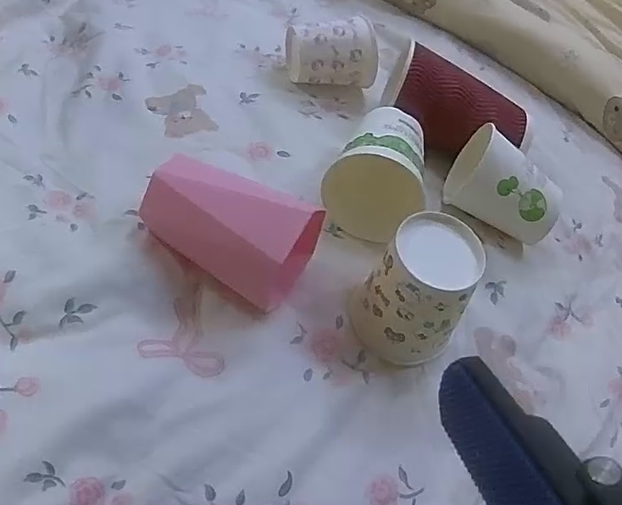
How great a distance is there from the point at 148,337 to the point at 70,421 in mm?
67

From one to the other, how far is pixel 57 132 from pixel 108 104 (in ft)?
0.168

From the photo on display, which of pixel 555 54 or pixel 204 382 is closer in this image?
pixel 204 382

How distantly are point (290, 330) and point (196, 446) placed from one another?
0.299 ft

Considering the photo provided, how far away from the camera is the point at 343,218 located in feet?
1.174

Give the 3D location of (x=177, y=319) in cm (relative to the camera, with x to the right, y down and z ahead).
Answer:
(-7.5, 3.9, 29.0)

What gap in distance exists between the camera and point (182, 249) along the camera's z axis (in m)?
0.295

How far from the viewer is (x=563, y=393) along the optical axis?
31.7 cm

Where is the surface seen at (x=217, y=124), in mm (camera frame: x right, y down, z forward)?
(-73, -102, 399)

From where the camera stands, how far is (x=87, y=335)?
26.7cm

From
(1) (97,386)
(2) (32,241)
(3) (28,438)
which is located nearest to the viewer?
(3) (28,438)

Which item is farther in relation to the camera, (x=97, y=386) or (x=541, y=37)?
(x=541, y=37)

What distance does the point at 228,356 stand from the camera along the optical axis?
0.283 metres

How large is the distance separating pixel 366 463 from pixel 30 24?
1.536 ft

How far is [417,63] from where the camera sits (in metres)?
0.392

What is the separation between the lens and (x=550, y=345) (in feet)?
1.132

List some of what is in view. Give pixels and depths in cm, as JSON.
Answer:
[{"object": "green logo", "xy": [502, 185], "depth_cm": 36.2}, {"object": "dark red ribbed cup", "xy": [459, 97], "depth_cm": 40.1}, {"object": "green-and-white paper cup", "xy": [374, 174], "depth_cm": 32.8}, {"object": "small patterned cup", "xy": [332, 52], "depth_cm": 43.3}, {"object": "bear-print paper cup", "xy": [413, 292], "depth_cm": 27.0}, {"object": "pink faceted cup", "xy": [230, 228], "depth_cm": 27.6}]

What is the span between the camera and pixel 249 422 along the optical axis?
261 mm
